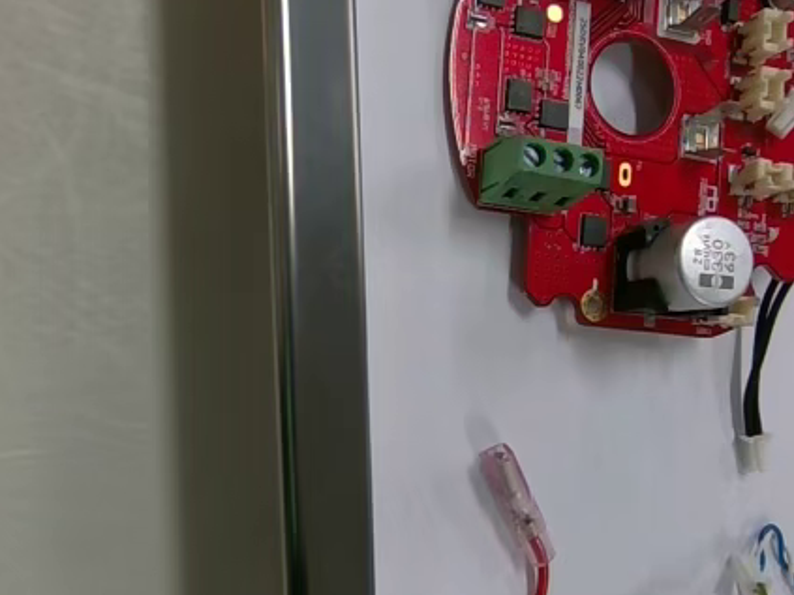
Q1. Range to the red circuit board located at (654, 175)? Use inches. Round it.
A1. around 7 in

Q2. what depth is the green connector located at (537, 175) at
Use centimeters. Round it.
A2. around 14 cm

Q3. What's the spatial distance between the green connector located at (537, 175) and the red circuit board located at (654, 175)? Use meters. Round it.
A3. around 0.04 m

